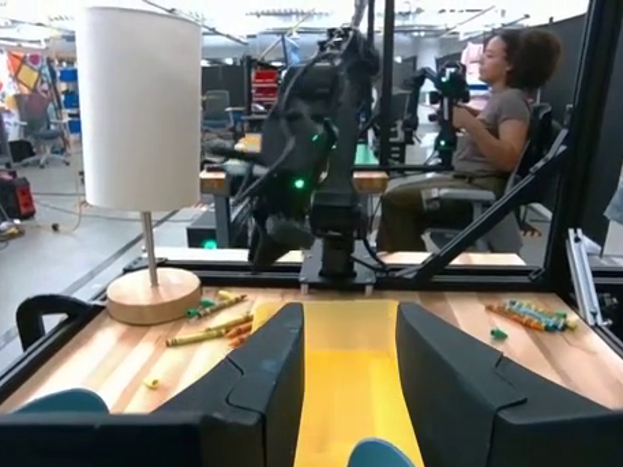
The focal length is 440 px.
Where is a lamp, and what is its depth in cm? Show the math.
Position in the image: (141, 150)
Edge pixels: (85, 164), (196, 164)
Span in the image = 196 - 85 = 111 px
Physical span: about 14.2 cm
Distance = focal length * physical span / span in the image = 440 * 14.2 / 111 = 56.3 cm
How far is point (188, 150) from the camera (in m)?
0.596
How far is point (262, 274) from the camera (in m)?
0.786
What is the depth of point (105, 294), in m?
0.705
